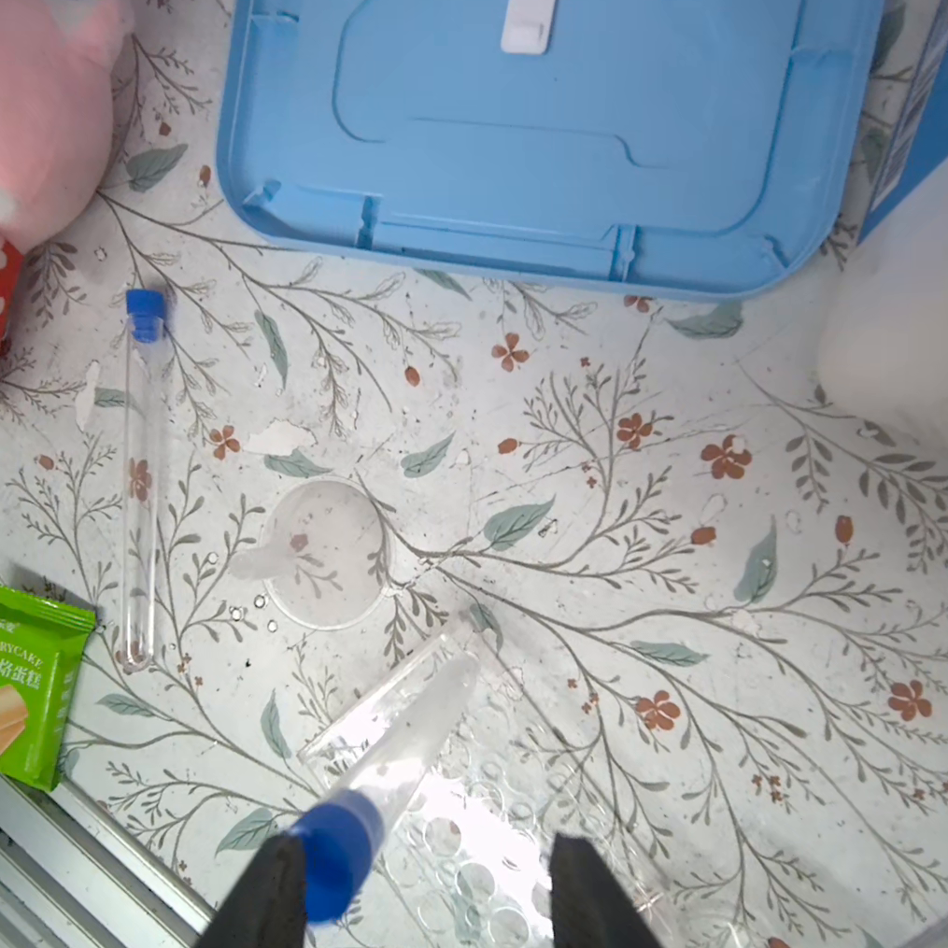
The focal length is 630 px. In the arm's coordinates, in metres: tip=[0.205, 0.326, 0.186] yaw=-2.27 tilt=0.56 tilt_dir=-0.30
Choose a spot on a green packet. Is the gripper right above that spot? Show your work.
Green packet: pixel (32, 645)
Spot straight below the gripper: (518, 665)
Error right in the image ≈ -0.218 m
Error up in the image ≈ 0.004 m
Image right, in the arm's axes = (cos(yaw), sin(yaw)) = (cos(-2.27), sin(-2.27)) = (-0.644, -0.765)
Image up, in the arm's axes = (-sin(yaw), cos(yaw)) = (0.765, -0.644)
Move = error right * image right + error up * image up = -0.218 * (-0.644, -0.765) + 0.004 * (0.765, -0.644) = (0.143, 0.164) m
Goal = tip + move = (0.205, 0.326) + (0.143, 0.164) = (0.348, 0.490) m
Distance to move = sqrt(0.143^2 + 0.164^2) = 0.218 m
Lined up (within 0.02 m)? 0.218 >= 0.02, so no
